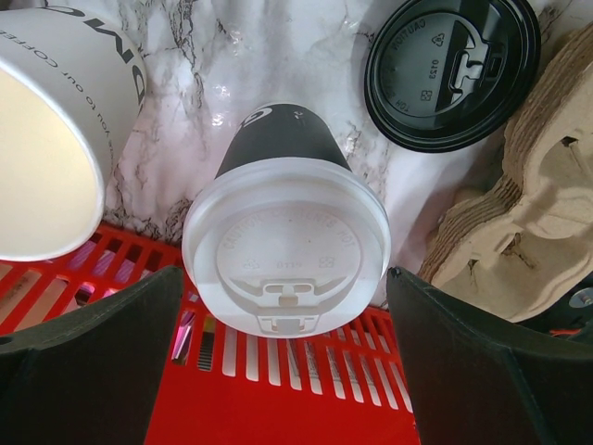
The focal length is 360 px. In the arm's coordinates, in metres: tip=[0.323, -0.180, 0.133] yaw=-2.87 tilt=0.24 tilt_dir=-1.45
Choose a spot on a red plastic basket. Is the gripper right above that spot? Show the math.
Red plastic basket: at (235, 387)
Where the gripper would land: (283, 270)
Offset right in the picture ~ -0.029 m
Offset up in the picture ~ -0.095 m
Picture right, in the arm's axes = (cos(yaw), sin(yaw)) = (cos(-2.87), sin(-2.87)) = (-0.963, -0.268)
Picture up, in the arm's axes = (-sin(yaw), cos(yaw)) = (0.268, -0.963)
Move = offset right * picture right + offset up * picture up = -0.029 * (-0.963, -0.268) + (-0.095) * (0.268, -0.963) = (0.002, 0.099) m
Goal = tip + move = (0.323, -0.180) + (0.002, 0.099) = (0.325, -0.081) m
Length of the move = sqrt(0.002**2 + 0.099**2) = 0.099 m
Lined up (within 0.02 m)? 0.099 >= 0.02, so no
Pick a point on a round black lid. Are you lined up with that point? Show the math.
Round black lid: at (451, 67)
Where the gripper would land: (283, 270)
Offset right in the picture ~ 0.099 m
Offset up in the picture ~ 0.053 m
Picture right, in the arm's axes = (cos(yaw), sin(yaw)) = (cos(-2.87), sin(-2.87)) = (-0.963, -0.268)
Picture up, in the arm's axes = (-sin(yaw), cos(yaw)) = (0.268, -0.963)
Move = offset right * picture right + offset up * picture up = 0.099 * (-0.963, -0.268) + 0.053 * (0.268, -0.963) = (-0.081, -0.078) m
Goal = tip + move = (0.323, -0.180) + (-0.081, -0.078) = (0.242, -0.258) m
Length of the move = sqrt((-0.081)**2 + (-0.078)**2) = 0.112 m
Lined up (within 0.02 m)? 0.112 >= 0.02, so no
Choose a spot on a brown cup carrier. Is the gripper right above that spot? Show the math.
Brown cup carrier: at (511, 247)
Where the gripper would land: (283, 270)
Offset right in the picture ~ 0.176 m
Offset up in the picture ~ -0.077 m (as if seen from straight overhead; perspective puts the point's pixel above the landing spot)
Picture right, in the arm's axes = (cos(yaw), sin(yaw)) = (cos(-2.87), sin(-2.87)) = (-0.963, -0.268)
Picture up, in the arm's axes = (-sin(yaw), cos(yaw)) = (0.268, -0.963)
Move = offset right * picture right + offset up * picture up = 0.176 * (-0.963, -0.268) + (-0.077) * (0.268, -0.963) = (-0.190, 0.027) m
Goal = tip + move = (0.323, -0.180) + (-0.190, 0.027) = (0.133, -0.153) m
Length of the move = sqrt((-0.190)**2 + 0.027**2) = 0.192 m
Lined up (within 0.02 m)? 0.192 >= 0.02, so no
